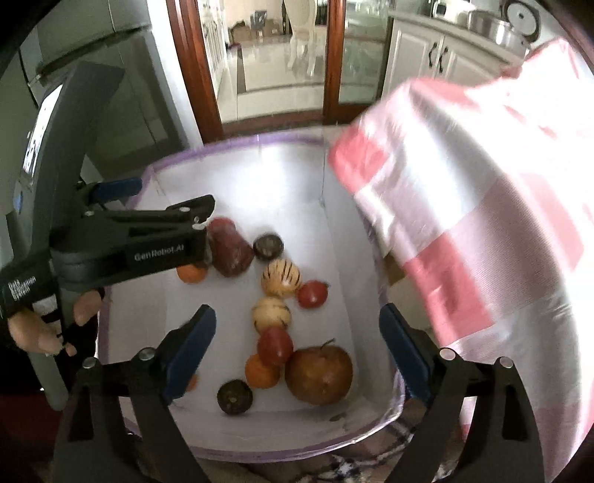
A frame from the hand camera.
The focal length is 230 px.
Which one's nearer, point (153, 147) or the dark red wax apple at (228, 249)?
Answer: the dark red wax apple at (228, 249)
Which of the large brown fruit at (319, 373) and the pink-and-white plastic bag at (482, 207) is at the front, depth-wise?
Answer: the pink-and-white plastic bag
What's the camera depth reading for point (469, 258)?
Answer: ~9.3 centimetres
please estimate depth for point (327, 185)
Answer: ~30.0 centimetres
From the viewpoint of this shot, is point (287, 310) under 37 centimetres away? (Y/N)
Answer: Y
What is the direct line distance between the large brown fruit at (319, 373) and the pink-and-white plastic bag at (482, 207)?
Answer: ~18.2 centimetres
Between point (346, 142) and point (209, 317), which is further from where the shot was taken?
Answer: point (346, 142)
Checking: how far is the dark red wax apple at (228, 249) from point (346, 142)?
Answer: ~17.5 centimetres
